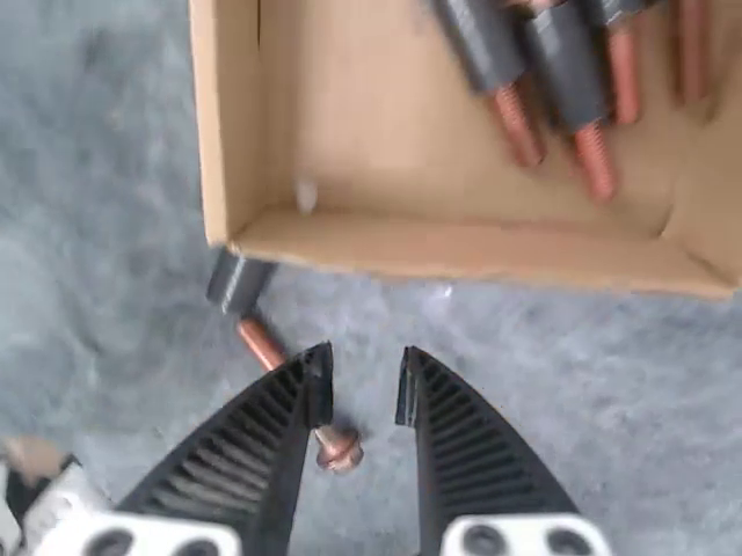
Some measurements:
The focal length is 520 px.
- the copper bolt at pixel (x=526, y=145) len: 2.7 centimeters.
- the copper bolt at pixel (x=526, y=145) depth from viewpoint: 16.4 centimeters.
